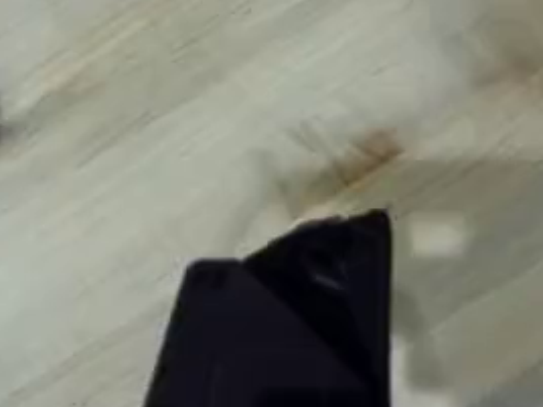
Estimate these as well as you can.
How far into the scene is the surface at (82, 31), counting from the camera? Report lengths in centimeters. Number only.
44.9
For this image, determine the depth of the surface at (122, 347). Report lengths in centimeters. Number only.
43.6
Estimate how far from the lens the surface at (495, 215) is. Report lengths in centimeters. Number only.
39.7
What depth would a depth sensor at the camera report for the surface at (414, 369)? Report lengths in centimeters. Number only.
40.2
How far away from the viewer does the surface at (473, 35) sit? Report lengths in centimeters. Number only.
40.3
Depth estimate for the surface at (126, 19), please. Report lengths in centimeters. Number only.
44.4
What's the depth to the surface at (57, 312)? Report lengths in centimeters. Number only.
44.4
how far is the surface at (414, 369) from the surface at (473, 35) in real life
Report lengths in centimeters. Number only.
19.0
